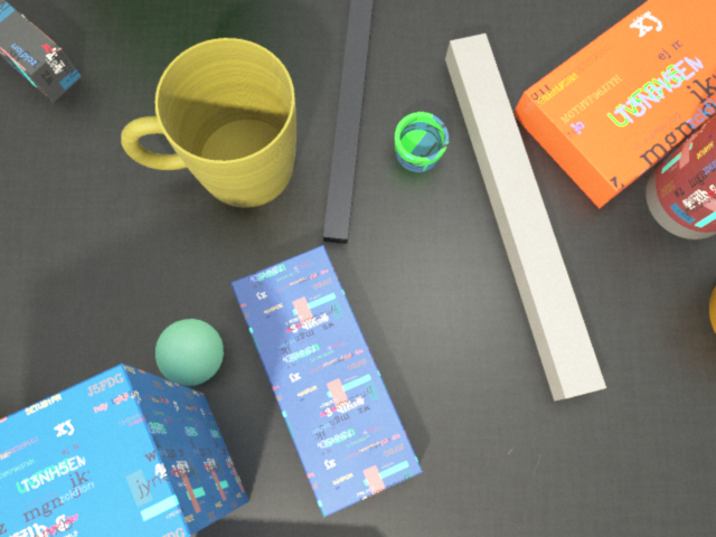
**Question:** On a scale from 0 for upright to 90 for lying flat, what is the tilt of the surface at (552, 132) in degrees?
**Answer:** 0

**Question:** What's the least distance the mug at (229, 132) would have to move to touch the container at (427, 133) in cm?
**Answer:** 6.5

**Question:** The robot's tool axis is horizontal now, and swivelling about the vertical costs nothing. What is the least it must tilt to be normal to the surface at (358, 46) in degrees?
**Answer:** 90

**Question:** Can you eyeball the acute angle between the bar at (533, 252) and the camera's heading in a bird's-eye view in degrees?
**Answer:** 18

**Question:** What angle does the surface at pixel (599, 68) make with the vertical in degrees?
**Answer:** 90

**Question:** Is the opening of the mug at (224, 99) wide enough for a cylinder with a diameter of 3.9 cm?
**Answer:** Yes.

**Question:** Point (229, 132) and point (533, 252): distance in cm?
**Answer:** 21.7

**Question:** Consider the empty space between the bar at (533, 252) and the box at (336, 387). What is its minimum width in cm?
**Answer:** 9.6

